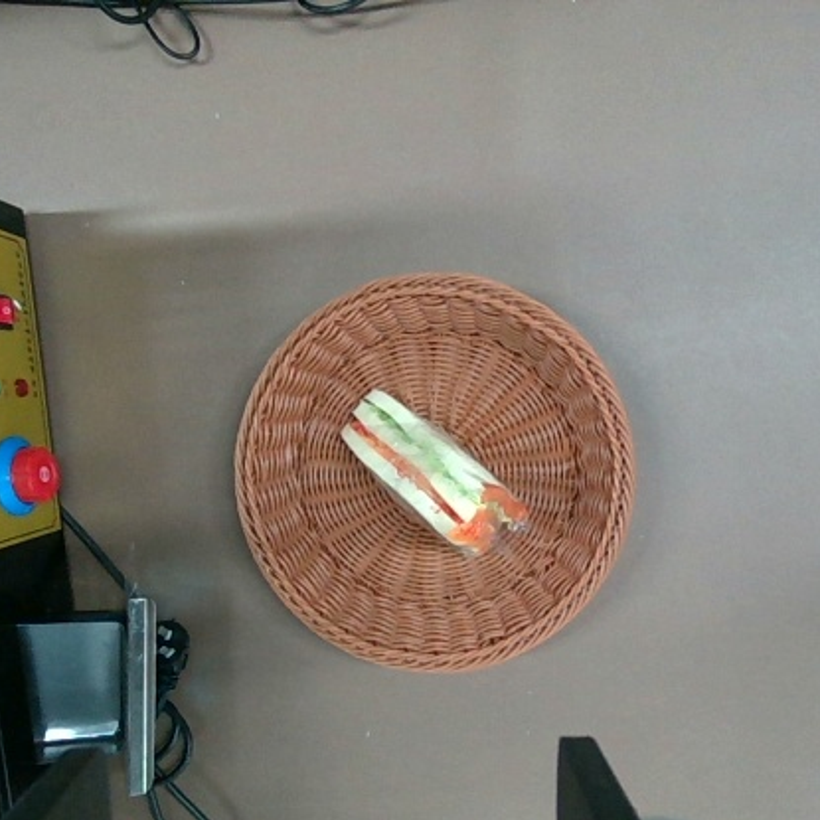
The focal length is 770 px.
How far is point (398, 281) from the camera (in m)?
0.546
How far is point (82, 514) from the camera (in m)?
0.634
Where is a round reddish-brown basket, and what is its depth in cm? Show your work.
Pixel: (463, 346)
Opposite edges: (236, 472), (633, 472)
Apparent size = 633 − 236 = 397 px
Physical size ≈ 29.1 cm
Distance = focal length × physical size ÷ apparent size = 770 × 29.1 ÷ 397 = 56.4 cm
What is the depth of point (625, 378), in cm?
60.1
